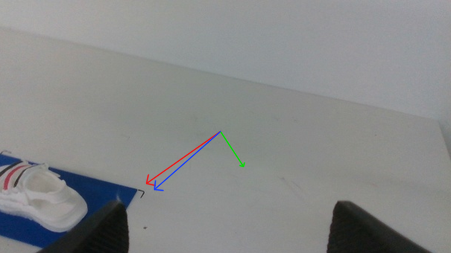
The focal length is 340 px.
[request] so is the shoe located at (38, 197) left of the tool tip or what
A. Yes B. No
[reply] A
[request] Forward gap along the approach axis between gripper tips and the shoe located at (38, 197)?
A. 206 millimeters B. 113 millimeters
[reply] A
